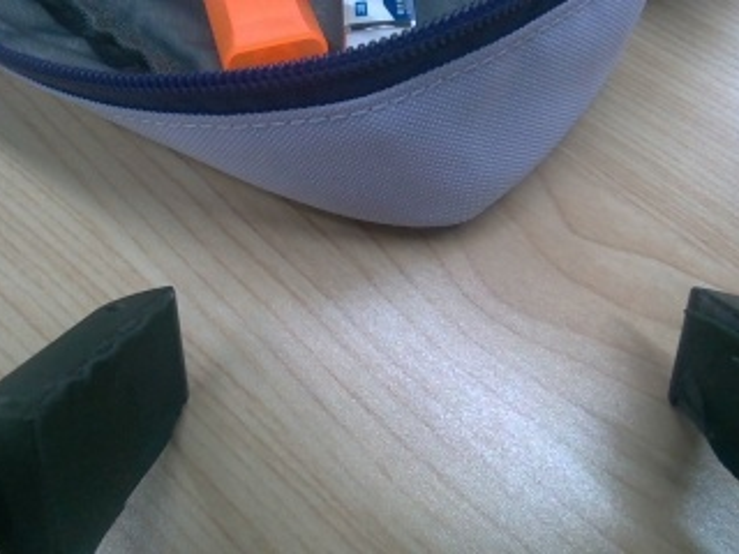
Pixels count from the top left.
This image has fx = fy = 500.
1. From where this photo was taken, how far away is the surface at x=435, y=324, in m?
0.102 m
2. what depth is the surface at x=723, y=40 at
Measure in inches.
5.4 in
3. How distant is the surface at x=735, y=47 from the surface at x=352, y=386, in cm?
14.1 cm
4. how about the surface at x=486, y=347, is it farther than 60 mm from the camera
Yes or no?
yes
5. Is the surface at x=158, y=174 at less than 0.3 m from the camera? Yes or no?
yes
